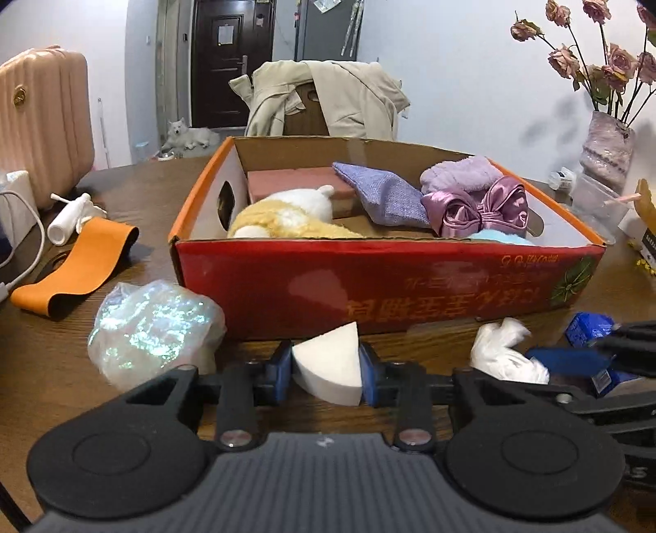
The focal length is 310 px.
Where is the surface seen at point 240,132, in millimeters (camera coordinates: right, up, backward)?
(-1160, 1881, -3663)

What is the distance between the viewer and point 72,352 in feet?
0.472

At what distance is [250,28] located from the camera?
3.148m

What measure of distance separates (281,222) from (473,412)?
14.5cm

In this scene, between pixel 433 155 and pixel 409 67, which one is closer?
pixel 433 155

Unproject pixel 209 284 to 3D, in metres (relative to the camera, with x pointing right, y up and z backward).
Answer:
(-0.057, -0.005, -0.140)

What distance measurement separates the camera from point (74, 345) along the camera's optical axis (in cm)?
14.9

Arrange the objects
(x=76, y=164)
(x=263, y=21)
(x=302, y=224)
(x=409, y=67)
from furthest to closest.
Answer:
1. (x=263, y=21)
2. (x=409, y=67)
3. (x=76, y=164)
4. (x=302, y=224)

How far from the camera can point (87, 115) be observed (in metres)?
0.316

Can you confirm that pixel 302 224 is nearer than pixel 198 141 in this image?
Yes

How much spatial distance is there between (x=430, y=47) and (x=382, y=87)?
73.1cm

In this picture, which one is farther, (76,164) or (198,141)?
(198,141)

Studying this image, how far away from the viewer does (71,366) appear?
0.136 m

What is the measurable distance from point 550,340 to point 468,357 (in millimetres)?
86

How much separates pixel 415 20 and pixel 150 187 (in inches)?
70.76

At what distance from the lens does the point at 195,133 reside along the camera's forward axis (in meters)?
3.192

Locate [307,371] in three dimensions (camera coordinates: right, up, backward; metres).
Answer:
(-0.009, -0.046, -0.138)

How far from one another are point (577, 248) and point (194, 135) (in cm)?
386.0

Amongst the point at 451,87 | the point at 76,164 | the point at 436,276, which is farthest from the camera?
the point at 451,87

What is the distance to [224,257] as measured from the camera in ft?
0.433

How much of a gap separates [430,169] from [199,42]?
15.061 feet

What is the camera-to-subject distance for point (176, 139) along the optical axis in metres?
3.066

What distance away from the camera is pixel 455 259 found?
156mm
